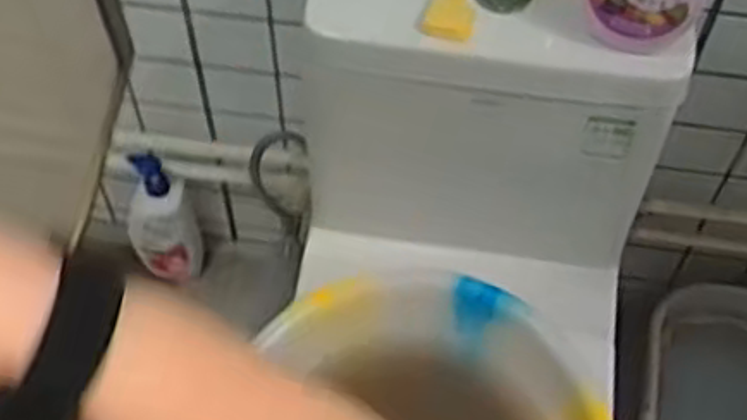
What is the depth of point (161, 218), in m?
1.466
